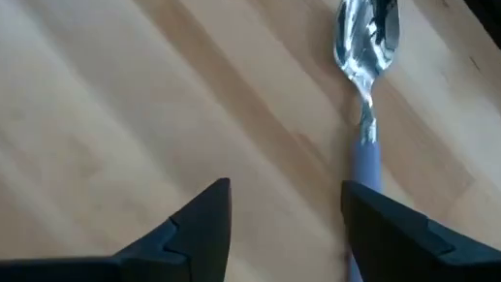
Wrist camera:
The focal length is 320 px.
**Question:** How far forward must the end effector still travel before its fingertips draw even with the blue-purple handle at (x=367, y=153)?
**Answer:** ~5.6 centimeters.

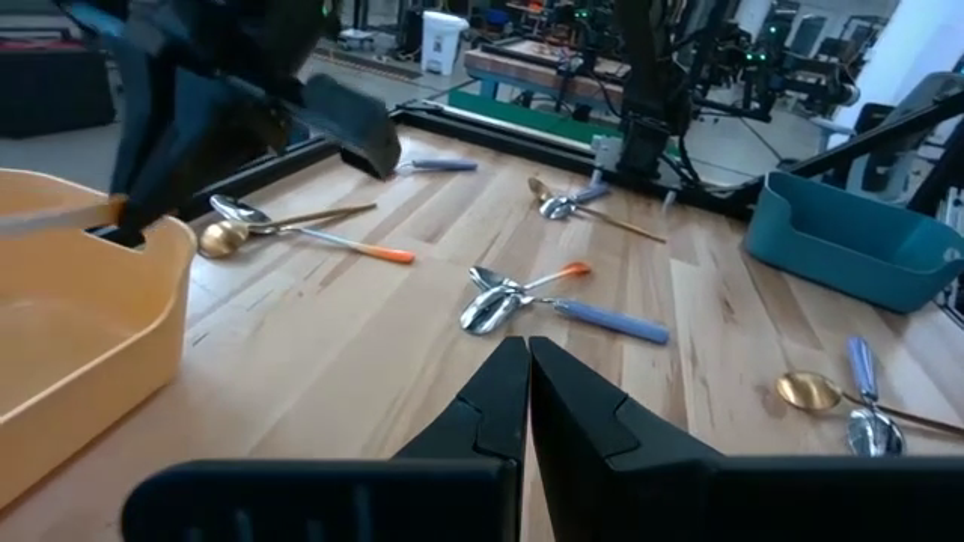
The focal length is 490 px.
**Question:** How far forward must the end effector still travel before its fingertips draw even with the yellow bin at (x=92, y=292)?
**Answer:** ~17.0 centimeters.

